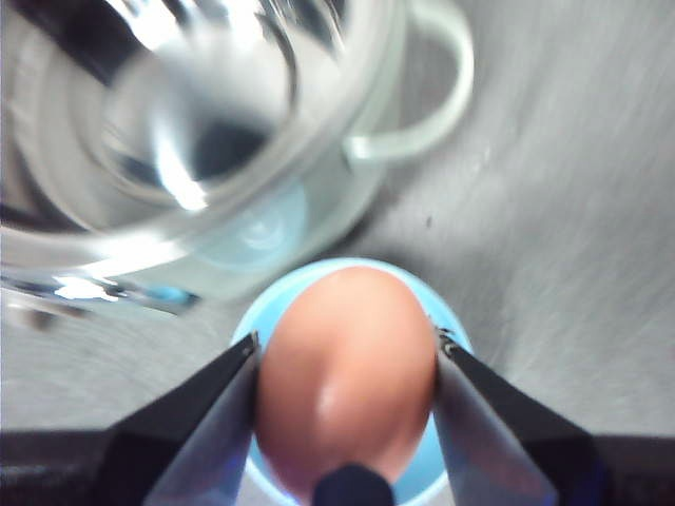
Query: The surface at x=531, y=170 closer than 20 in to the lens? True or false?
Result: true
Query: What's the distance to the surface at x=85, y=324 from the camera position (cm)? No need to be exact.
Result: 30 cm
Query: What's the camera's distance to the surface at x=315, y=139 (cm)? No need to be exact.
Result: 16 cm
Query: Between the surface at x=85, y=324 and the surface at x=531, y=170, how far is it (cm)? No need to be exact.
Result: 30 cm
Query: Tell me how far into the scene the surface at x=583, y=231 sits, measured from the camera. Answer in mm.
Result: 287 mm
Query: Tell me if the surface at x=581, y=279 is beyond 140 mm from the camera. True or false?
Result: true
